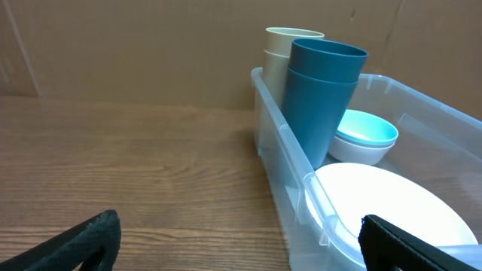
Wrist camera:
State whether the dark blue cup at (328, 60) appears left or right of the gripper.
right

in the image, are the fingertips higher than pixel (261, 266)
yes

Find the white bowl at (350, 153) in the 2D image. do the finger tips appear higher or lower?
lower

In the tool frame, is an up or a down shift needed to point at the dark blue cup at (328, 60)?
up

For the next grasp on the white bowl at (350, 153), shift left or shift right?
right

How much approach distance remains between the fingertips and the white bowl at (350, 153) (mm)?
280mm

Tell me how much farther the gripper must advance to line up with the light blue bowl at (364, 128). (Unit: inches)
14.0in

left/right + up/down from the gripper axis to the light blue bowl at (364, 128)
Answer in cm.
right 23.4cm, down 12.0cm

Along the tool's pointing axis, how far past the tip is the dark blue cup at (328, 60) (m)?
0.197m

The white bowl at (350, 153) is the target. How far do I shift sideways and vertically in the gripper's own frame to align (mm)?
right 180mm, down 130mm

